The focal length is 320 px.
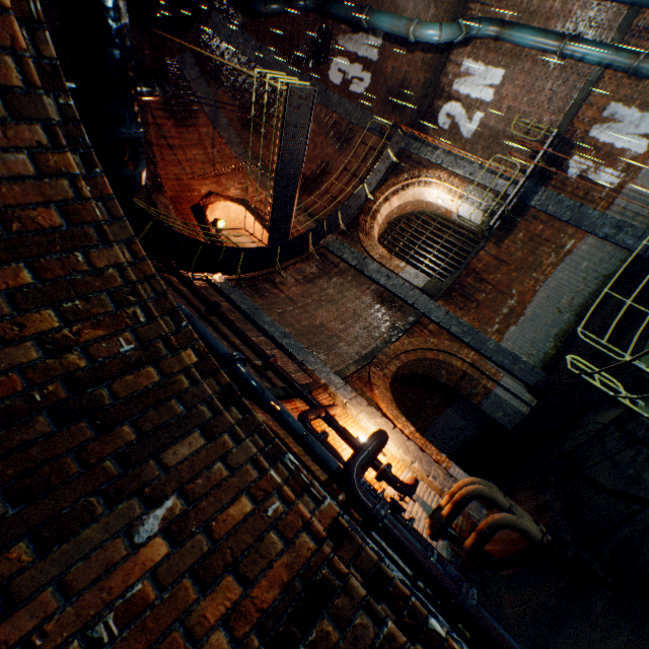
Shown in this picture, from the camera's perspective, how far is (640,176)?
9.95 metres

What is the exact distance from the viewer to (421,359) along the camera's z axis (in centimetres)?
1060

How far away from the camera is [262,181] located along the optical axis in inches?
559

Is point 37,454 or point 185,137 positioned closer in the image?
point 37,454

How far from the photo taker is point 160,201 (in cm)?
1112

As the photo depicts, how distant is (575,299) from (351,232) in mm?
8409

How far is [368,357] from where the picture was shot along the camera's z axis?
9.87 metres

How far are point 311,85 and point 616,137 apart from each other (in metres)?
11.3

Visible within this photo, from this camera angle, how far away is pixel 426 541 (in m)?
4.30

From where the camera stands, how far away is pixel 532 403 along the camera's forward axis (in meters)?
9.67

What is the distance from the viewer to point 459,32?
10281mm

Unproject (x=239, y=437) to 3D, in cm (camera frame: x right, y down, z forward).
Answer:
(-37, 50, 143)

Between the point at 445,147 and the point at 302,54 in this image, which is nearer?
the point at 445,147

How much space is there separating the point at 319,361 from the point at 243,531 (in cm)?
740

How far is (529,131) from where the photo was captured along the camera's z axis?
37.0ft

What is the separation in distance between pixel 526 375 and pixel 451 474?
187 inches

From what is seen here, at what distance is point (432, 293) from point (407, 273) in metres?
1.31

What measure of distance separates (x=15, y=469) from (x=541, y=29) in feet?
49.0

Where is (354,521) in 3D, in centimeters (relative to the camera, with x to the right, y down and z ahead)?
(37, 243, 400)

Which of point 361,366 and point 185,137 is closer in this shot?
point 361,366

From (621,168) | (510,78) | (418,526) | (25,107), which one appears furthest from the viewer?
(510,78)

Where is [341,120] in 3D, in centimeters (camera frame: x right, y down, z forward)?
(75, -911, 1447)

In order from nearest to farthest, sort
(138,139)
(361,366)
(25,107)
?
1. (25,107)
2. (138,139)
3. (361,366)
